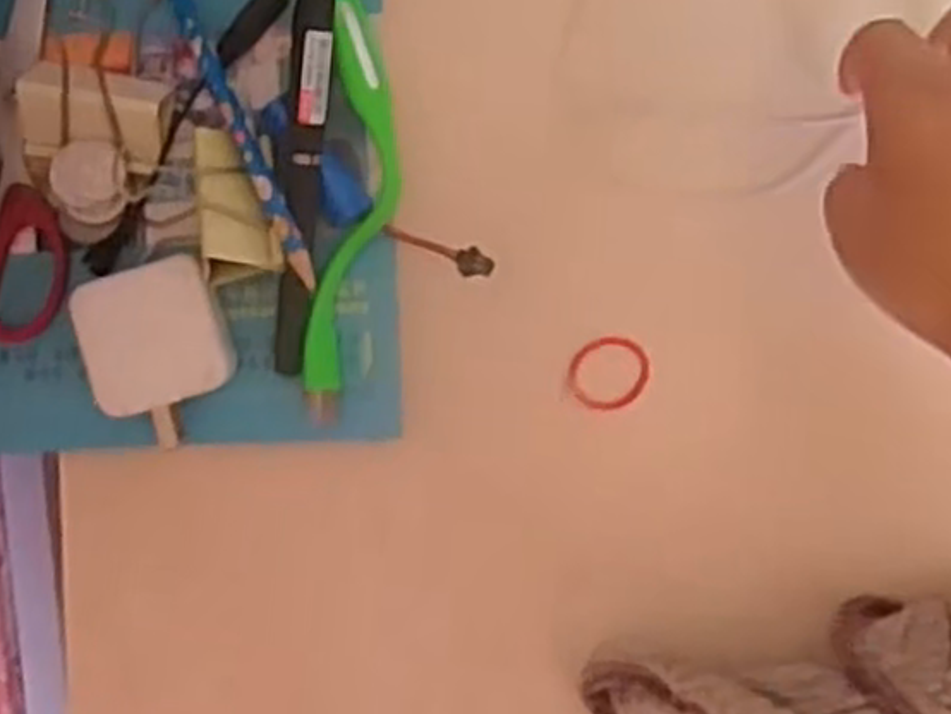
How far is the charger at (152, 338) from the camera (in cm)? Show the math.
Edge pixels: (122, 270), (177, 445)
Physical span ≈ 6.4 cm
Span in pixels = √((177 − 122)² + (445 − 270)²) = 183 px
Focal length ≈ 1260 px
Distance = focal length × physical span ÷ span in pixels = 1260 × 6.4 ÷ 183 = 44.1 cm
